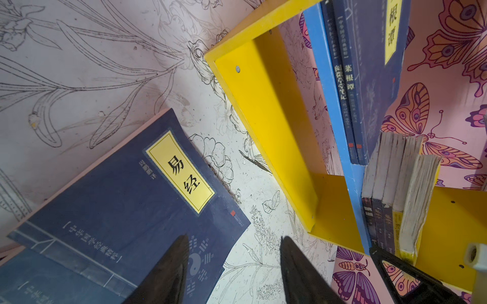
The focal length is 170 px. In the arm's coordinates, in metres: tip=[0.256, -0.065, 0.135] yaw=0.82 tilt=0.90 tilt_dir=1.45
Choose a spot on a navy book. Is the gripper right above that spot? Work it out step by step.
Navy book: at (149, 194)
Going straight down, the gripper lands at: (156, 206)
Gap right in the picture ≈ -0.007 m
Gap up in the picture ≈ 0.012 m
Picture right, in the arm's axes = (cos(yaw), sin(yaw)) = (cos(0.82), sin(0.82)) = (0.682, 0.731)
Picture up, in the arm's axes = (-sin(yaw), cos(yaw)) = (-0.731, 0.682)
Move = gap right × picture right + gap up × picture up = -0.007 × (0.682, 0.731) + 0.012 × (-0.731, 0.682) = (-0.014, 0.003) m
New position = tip + move = (0.256, -0.065) + (-0.014, 0.003) = (0.242, -0.062) m
Length of the move = √((-0.014)² + 0.003²) = 0.014 m
Lined up (within 0.02 m)? 0.014 < 0.02, so yes
